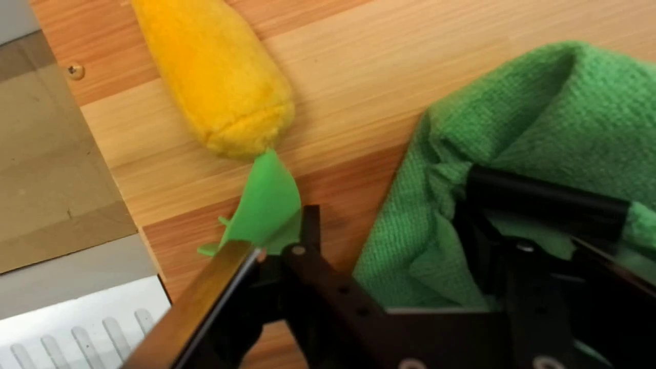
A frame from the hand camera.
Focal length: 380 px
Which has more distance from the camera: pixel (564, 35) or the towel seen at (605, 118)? pixel (564, 35)
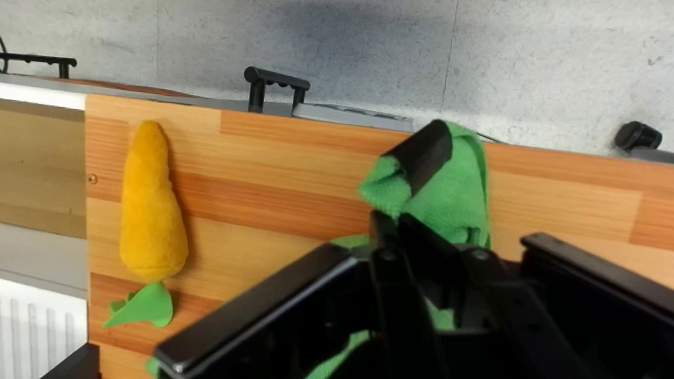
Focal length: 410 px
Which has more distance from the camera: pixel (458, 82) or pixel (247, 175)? pixel (458, 82)
